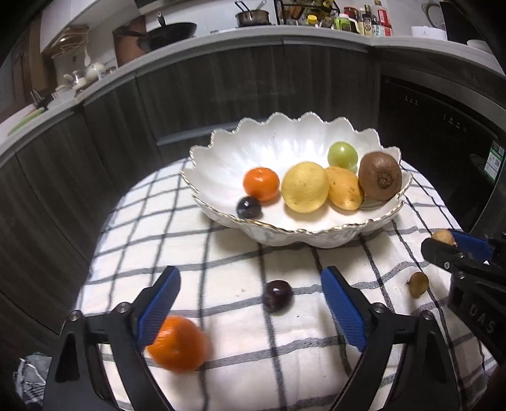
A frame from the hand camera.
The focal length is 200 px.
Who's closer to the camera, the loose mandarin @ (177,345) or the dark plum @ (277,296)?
The nearer one is the loose mandarin.

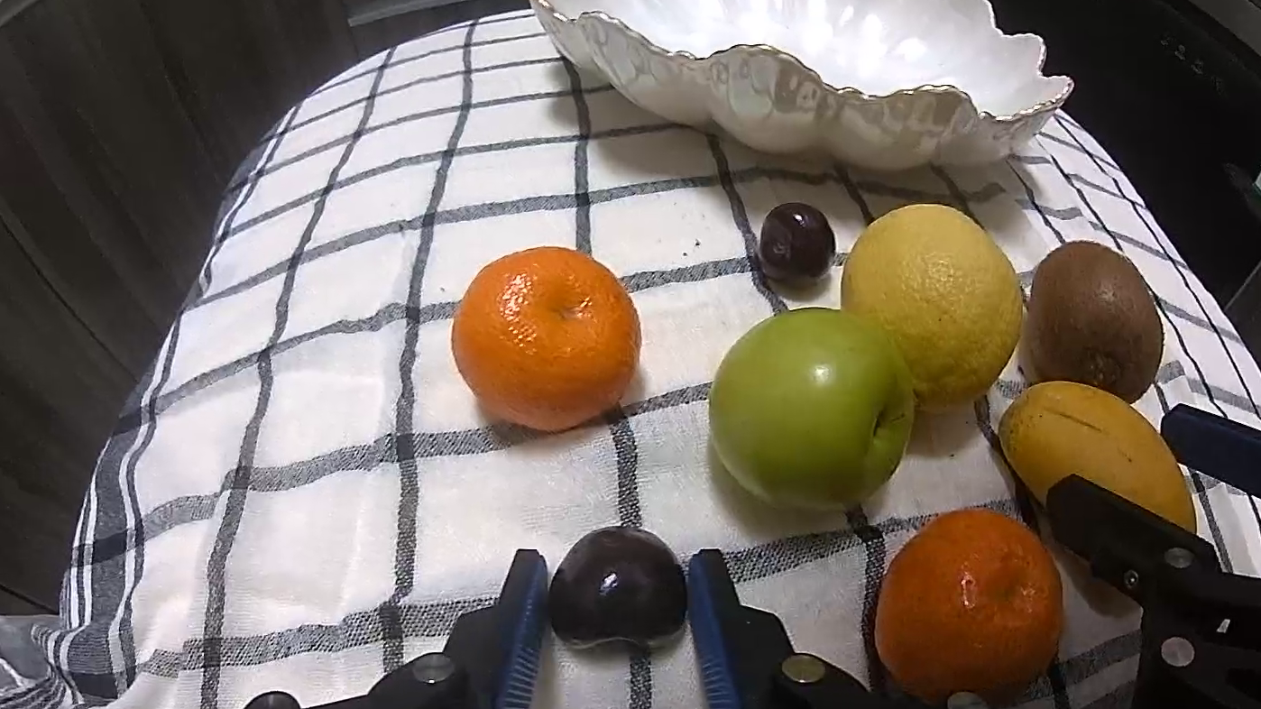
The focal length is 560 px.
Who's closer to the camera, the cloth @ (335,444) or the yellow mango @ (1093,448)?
The nearer one is the yellow mango.

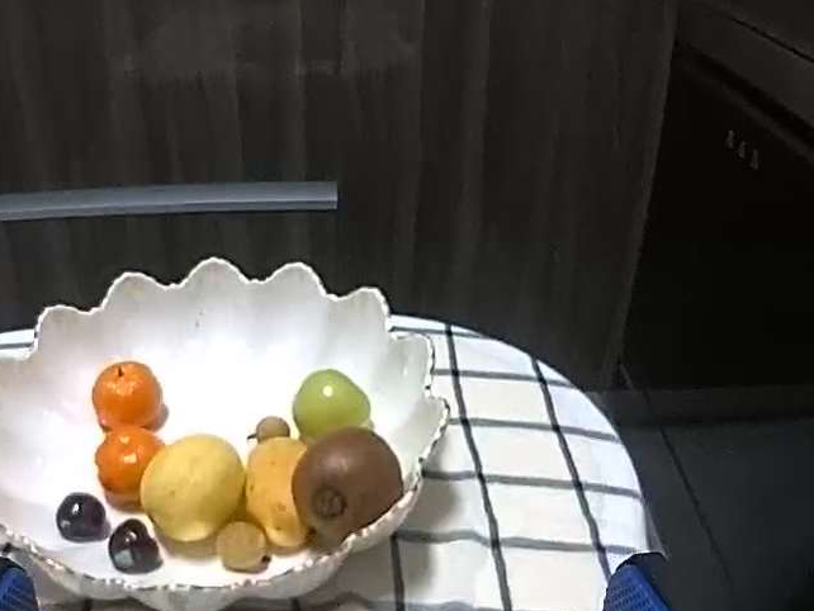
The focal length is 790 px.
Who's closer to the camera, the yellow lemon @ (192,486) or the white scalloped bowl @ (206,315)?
The nearer one is the yellow lemon.

